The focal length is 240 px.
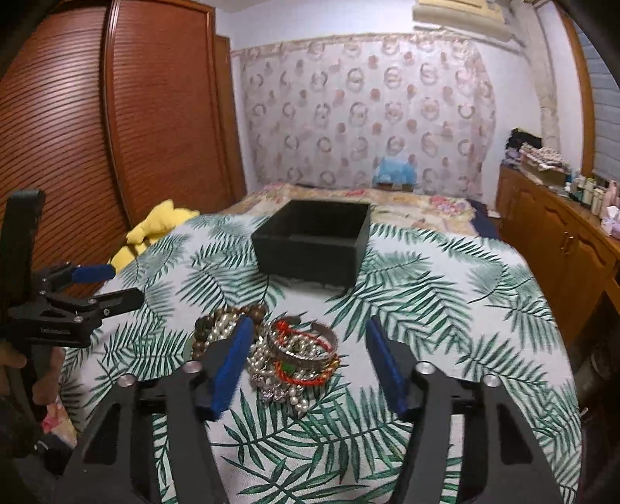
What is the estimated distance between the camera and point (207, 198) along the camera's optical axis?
126.4 centimetres

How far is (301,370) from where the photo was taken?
0.172 metres

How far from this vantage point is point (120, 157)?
686 mm

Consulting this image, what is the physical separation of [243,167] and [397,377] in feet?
8.657

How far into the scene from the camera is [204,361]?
0.256 ft

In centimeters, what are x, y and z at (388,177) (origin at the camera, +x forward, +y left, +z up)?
(188.1, -67.8, 72.1)

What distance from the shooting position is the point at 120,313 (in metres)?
0.140

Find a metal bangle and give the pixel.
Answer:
(306, 341)

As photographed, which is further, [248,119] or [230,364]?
[248,119]

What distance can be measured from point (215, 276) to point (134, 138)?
928mm

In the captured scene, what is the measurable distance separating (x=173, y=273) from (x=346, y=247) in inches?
10.66

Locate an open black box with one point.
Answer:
(314,240)

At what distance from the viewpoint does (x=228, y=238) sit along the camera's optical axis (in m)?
0.410

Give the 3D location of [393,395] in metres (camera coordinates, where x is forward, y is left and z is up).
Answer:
(0.068, -0.029, -0.045)

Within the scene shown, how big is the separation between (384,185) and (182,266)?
5.963ft

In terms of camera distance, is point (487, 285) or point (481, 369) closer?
point (481, 369)

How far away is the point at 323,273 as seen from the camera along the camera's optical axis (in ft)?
0.900

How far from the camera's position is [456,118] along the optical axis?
1.430 meters

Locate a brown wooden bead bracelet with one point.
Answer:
(201,335)

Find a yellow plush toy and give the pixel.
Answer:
(155, 229)

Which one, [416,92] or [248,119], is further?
[248,119]
